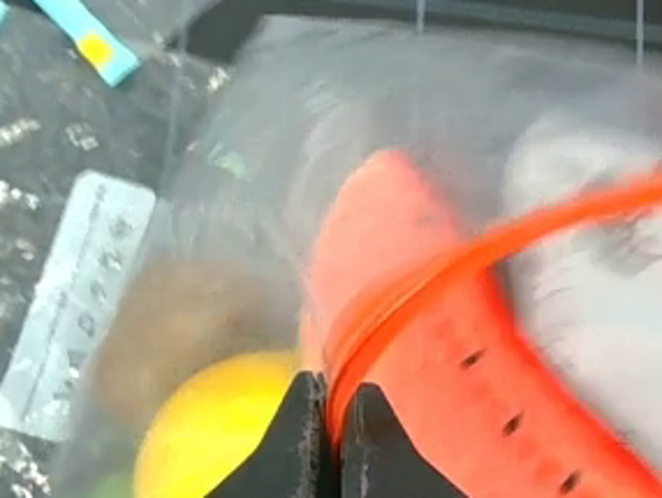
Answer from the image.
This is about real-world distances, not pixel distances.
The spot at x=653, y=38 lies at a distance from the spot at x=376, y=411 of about 34.8 centimetres.
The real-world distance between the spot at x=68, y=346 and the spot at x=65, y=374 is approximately 1.1 centimetres.
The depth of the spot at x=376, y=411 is 13.0 centimetres.
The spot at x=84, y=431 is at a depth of 35.3 centimetres.
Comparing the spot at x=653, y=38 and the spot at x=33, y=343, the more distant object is the spot at x=653, y=38.
